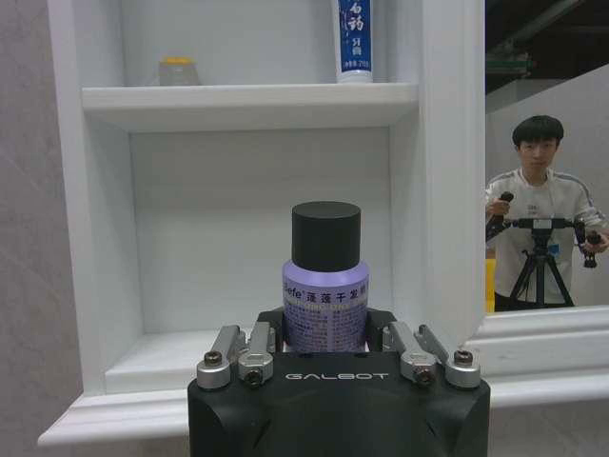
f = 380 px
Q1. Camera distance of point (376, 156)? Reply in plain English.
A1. Looking through the camera, point (376, 156) is about 39.6 centimetres away.

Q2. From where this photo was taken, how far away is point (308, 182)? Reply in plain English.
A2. The depth at point (308, 182) is 39.3 centimetres.

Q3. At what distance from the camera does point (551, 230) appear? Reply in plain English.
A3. The distance from the camera to point (551, 230) is 157.9 centimetres.

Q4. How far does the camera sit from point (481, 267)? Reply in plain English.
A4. Looking through the camera, point (481, 267) is about 30.2 centimetres away.

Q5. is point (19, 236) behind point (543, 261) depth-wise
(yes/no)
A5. no

